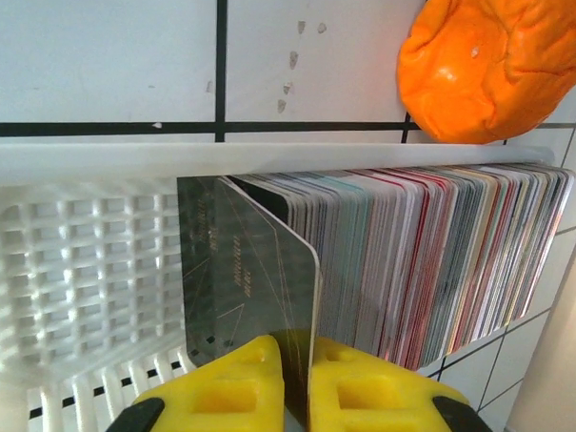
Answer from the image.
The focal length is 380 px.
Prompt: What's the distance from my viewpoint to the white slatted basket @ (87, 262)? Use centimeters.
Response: about 12.4 cm

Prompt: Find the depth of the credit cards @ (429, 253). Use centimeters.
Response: about 13.2 cm

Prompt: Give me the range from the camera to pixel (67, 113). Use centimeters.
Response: about 10.7 cm

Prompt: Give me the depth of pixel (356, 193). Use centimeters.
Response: about 10.5 cm

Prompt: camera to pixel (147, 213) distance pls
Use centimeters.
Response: about 13.0 cm

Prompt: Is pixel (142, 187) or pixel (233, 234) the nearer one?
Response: pixel (233, 234)

